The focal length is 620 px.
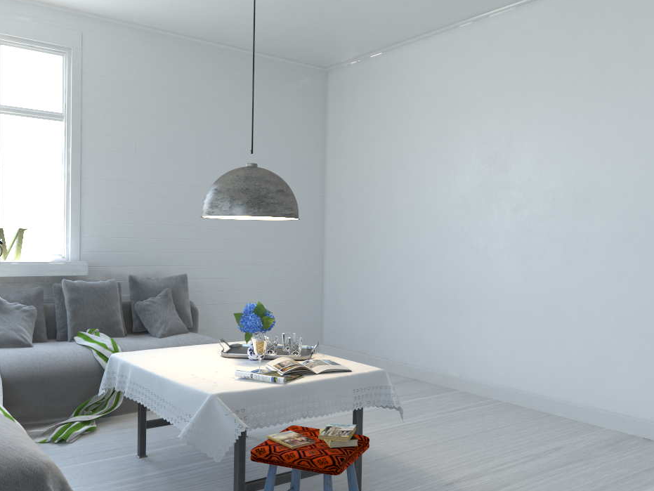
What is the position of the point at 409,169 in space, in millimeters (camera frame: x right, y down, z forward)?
(900, -830, 6844)

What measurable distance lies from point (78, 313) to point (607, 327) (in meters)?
4.53

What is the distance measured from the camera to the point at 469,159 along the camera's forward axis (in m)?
6.18

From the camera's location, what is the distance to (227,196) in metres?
3.52

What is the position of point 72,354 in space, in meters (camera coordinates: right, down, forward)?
(-2.07, 0.88, 5.03)

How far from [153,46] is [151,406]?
451 cm

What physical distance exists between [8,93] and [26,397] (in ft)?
9.68

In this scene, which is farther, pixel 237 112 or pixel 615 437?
pixel 237 112

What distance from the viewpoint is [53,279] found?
6069 mm

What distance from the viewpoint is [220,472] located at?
3858 mm

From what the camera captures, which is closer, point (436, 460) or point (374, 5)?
point (436, 460)

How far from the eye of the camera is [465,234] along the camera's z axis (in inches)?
244

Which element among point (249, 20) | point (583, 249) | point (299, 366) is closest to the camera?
point (299, 366)

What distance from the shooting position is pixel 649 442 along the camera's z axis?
4635 millimetres

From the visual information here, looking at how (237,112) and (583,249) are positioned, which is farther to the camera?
(237,112)

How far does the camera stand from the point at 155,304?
6029 mm

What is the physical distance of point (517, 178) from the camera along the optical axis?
5736mm

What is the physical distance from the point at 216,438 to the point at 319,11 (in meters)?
4.46

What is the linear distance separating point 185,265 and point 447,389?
10.2 ft

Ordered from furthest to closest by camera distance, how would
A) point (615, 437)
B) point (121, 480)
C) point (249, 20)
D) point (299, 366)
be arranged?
point (249, 20)
point (615, 437)
point (121, 480)
point (299, 366)

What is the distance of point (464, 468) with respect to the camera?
13.2 feet

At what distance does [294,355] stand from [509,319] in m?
2.70

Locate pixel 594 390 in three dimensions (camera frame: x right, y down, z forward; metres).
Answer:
(2.20, 1.19, 5.10)
